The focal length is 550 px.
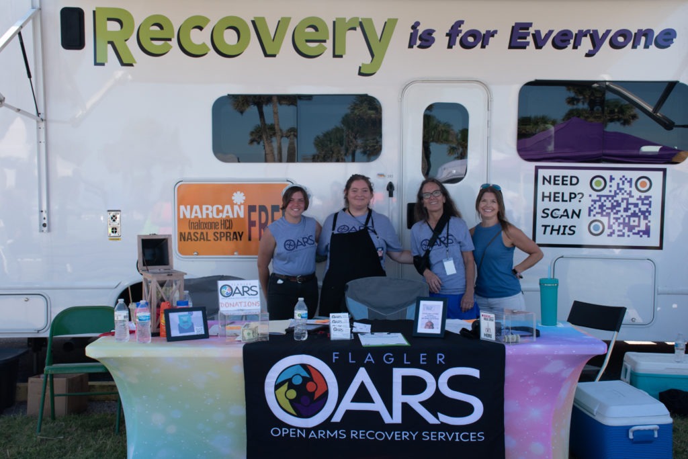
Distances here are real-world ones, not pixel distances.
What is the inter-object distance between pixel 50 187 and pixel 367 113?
2.37 meters

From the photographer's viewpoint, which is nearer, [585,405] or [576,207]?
[585,405]

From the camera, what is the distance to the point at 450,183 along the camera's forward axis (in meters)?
4.05

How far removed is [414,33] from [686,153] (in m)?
2.15

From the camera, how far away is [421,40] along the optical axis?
3.99m

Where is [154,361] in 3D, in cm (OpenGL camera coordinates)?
(-92, -64, -266)

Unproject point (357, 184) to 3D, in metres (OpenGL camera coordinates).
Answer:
(0.09, 0.31, -3.76)

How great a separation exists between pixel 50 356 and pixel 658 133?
176 inches

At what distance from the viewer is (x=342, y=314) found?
282cm

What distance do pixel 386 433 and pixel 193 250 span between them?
2081mm

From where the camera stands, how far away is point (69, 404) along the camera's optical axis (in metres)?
3.71

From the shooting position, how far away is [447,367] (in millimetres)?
2648

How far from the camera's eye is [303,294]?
3.80m

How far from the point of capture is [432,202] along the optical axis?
3703 millimetres

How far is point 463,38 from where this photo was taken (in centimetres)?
400

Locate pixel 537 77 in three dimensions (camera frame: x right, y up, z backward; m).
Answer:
(1.41, 1.11, -3.98)

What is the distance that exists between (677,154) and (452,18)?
190cm

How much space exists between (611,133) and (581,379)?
192 centimetres

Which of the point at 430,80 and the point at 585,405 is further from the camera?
the point at 430,80

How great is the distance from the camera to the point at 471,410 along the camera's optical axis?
263cm

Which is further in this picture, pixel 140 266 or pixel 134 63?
pixel 134 63
